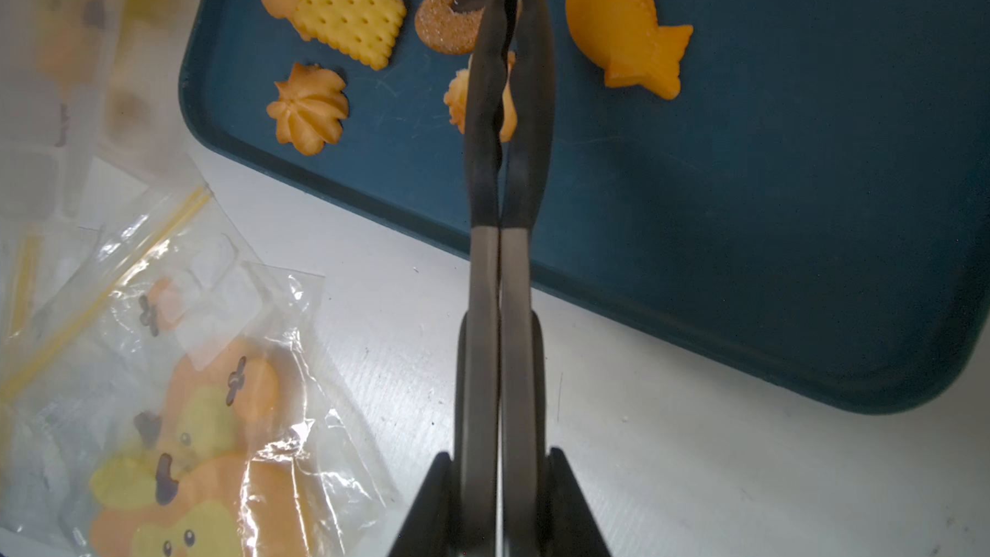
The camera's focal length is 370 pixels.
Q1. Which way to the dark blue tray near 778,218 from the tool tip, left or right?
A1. right

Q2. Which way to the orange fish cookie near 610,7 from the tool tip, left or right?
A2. right

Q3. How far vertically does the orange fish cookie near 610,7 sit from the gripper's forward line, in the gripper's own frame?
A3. 109mm up

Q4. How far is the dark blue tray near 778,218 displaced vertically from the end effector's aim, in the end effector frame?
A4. 33mm up

